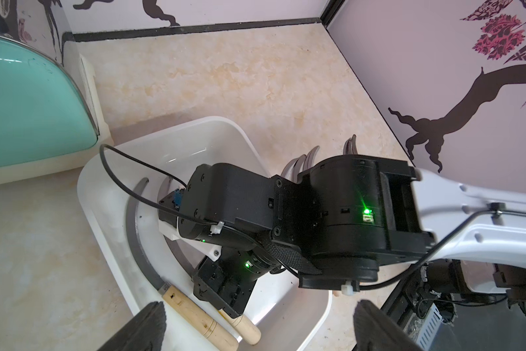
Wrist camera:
Prompt: Pick right or left: which side of the mint toaster is the white storage box at (212, 120) on in the image?
(a) left
(b) right
Response: (b) right

Prompt: to bring the white storage box at (212, 120) to the mint toaster, closer to camera or farther from camera?
(a) farther
(b) closer
Response: (b) closer

Prompt: which vertical way in the frame should the gripper move to line up with the white storage box at (212, 120)?
(a) down
(b) up
Response: (b) up

